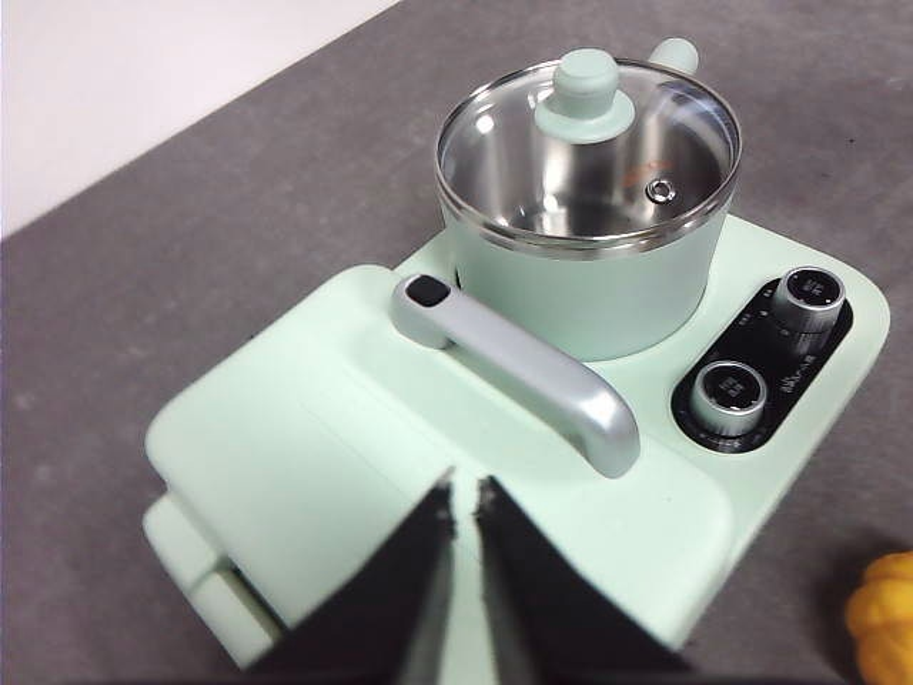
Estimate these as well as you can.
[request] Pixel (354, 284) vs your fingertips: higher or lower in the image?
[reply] higher
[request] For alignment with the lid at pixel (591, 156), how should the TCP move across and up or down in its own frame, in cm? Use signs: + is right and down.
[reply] [6.2, -4.5]
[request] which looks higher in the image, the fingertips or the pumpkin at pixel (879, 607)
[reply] the fingertips
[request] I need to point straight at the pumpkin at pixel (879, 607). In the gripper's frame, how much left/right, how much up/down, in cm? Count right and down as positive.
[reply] [18.5, 14.4]
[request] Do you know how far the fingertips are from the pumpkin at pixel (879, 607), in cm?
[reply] 26.7
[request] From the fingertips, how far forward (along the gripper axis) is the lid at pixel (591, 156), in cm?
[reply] 23.7
